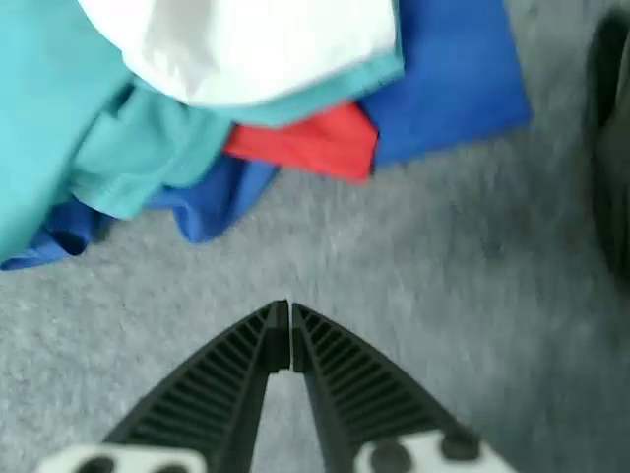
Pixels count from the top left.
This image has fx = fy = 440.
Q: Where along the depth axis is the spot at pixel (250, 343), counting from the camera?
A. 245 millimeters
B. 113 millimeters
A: B
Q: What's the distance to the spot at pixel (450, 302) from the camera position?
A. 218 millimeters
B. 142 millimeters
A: A
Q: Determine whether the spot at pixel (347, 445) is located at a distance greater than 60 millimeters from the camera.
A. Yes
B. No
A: A
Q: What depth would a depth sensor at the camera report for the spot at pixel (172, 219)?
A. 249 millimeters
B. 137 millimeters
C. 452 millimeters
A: A
